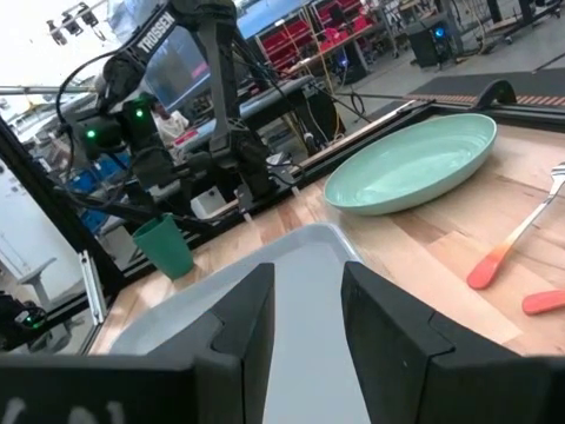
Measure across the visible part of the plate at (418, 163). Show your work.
True span: about 25.0 cm
Edges: (326, 200), (495, 133)
Span in pixels = sqrt((495 - 326)^2 + (200 - 133)^2) = 182 px
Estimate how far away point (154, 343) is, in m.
0.550
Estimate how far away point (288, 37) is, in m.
5.089
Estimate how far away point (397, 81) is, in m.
5.356
